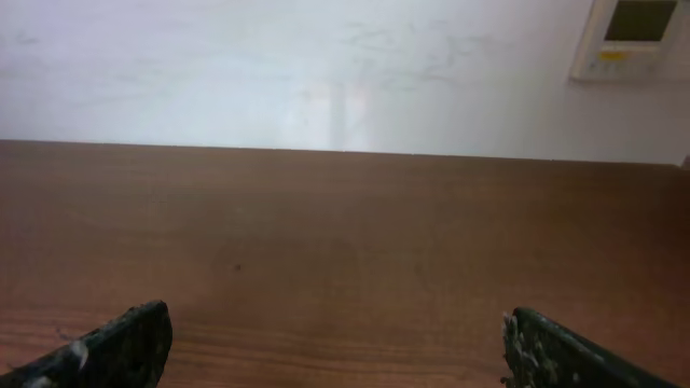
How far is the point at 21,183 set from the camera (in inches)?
19.71

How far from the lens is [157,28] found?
0.54 meters

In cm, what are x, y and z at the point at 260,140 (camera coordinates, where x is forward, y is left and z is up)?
(62.6, 14.6, 9.4)

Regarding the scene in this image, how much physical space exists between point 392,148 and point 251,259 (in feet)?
1.14

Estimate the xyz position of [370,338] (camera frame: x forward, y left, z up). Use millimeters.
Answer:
(288, -23, -120)

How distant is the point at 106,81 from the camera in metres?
0.58

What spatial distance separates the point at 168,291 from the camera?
32.7 centimetres

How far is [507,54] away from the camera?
0.54 metres

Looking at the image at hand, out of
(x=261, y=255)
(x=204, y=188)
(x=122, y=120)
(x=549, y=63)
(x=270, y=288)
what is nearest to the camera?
(x=270, y=288)

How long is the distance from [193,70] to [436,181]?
0.43m

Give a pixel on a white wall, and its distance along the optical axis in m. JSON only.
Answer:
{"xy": [325, 65], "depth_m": 0.557}

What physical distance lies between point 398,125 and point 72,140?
1.961 ft

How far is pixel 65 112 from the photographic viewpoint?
616mm

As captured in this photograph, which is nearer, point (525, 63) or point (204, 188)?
point (204, 188)

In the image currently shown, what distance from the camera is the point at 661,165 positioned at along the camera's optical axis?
607 mm

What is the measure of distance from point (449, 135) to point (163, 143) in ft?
1.68

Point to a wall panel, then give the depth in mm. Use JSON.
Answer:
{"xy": [631, 33], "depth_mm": 505}

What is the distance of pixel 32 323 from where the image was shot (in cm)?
29.2

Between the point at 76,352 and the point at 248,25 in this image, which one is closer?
the point at 76,352
